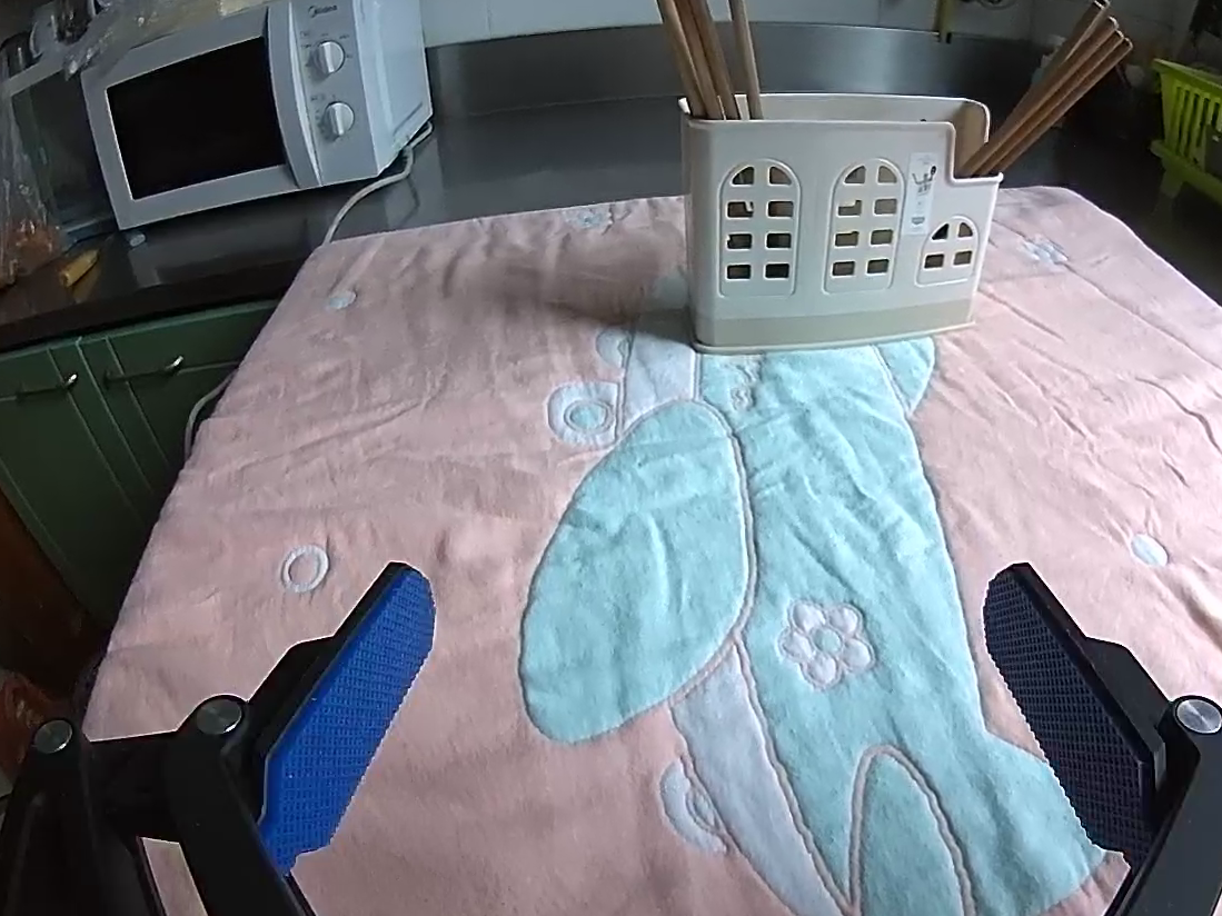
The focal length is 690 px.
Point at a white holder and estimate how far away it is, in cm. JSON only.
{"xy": [830, 217], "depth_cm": 37.3}
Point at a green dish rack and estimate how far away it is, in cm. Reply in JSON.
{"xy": [1213, 137], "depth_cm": 64.1}
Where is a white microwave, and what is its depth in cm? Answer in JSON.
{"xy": [305, 91], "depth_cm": 63.7}
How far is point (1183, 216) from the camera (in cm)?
70.7
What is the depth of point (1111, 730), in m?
0.066
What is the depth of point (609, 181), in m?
0.699
